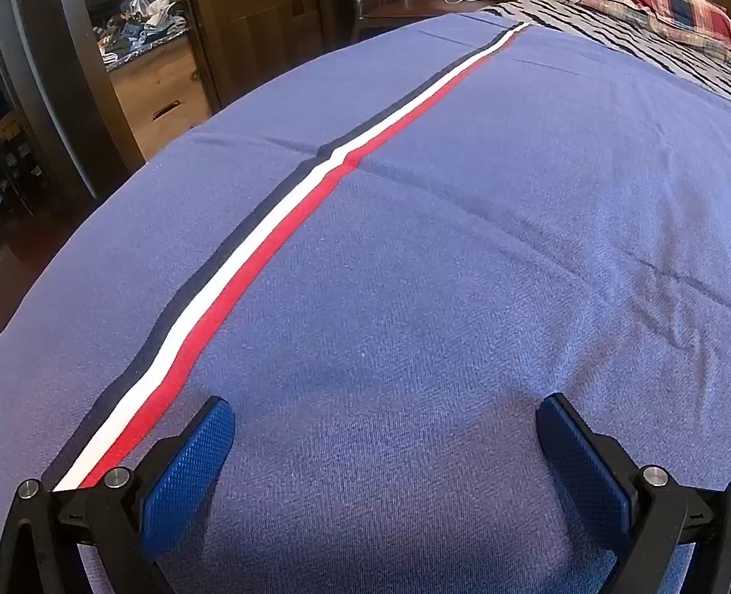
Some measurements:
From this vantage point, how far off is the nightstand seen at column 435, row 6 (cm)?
91.8
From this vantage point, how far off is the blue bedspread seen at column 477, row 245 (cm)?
14.1
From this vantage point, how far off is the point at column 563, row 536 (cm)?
7.5
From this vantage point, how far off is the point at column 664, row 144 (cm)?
19.1
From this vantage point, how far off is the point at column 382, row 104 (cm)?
22.5
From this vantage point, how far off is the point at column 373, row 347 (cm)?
11.8
